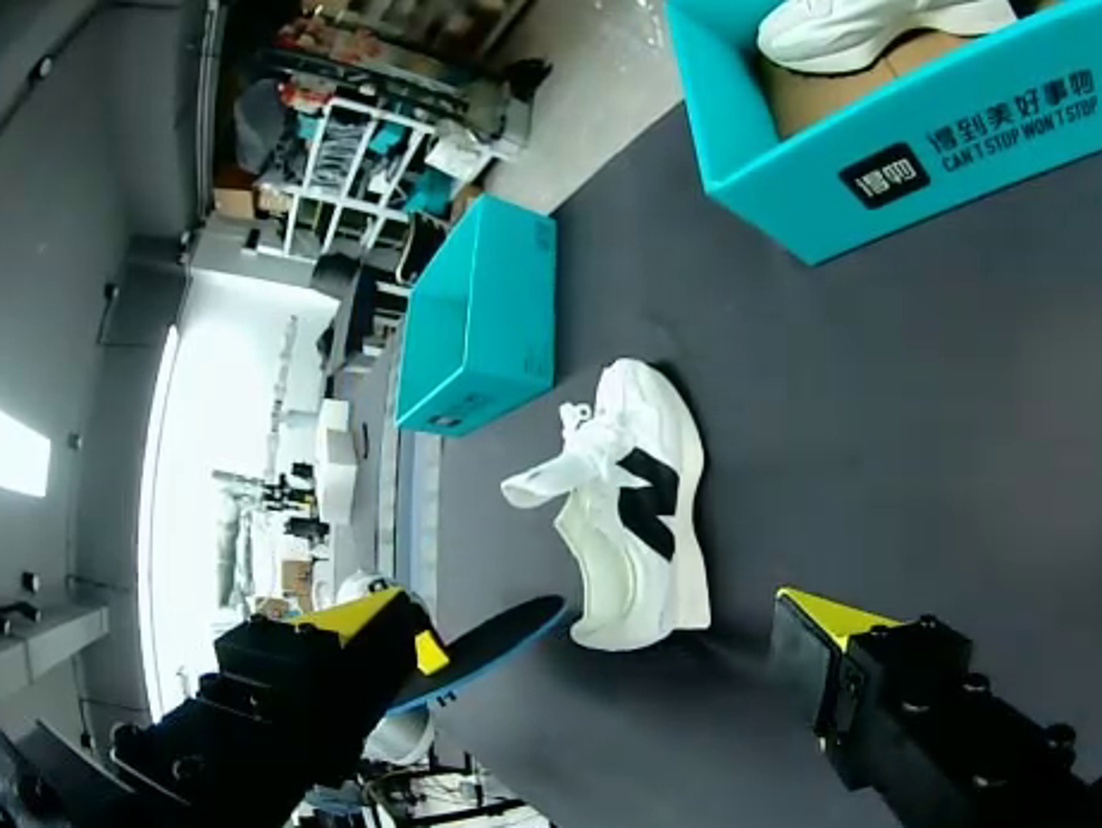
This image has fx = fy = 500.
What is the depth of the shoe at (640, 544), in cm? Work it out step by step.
True size: about 23.7 cm
Opposite edges: (574, 406), (679, 626)
Apparent size = sqrt((679 - 574)^2 + (626 - 406)^2) = 244 px
Distance from the camera = focal length * true size / apparent size = 500 * 23.7 / 244 = 48.6 cm
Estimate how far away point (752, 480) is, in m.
0.419
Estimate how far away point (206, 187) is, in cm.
338.4
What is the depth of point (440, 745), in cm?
170.5
